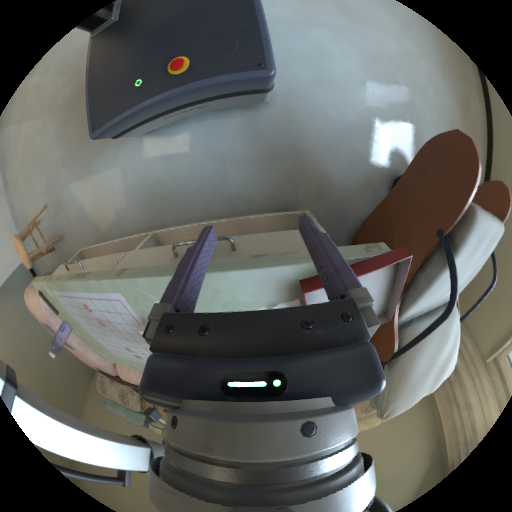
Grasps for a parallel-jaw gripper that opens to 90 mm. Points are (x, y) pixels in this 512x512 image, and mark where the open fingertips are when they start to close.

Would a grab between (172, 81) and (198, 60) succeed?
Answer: No

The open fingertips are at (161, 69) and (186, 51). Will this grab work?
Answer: No

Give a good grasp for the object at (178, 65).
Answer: [[161, 77], [195, 54]]

